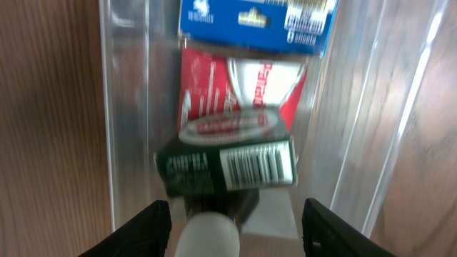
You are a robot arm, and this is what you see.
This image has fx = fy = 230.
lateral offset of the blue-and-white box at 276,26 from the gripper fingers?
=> 31 mm to the right
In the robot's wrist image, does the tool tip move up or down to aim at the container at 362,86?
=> up
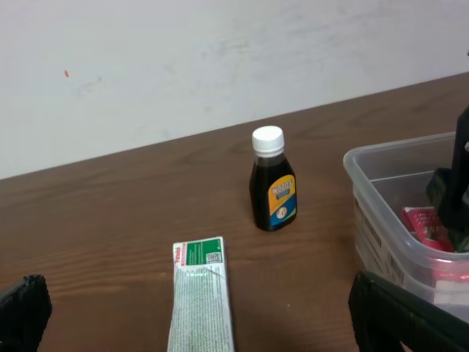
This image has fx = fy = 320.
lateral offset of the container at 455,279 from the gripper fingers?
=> 141 mm to the right
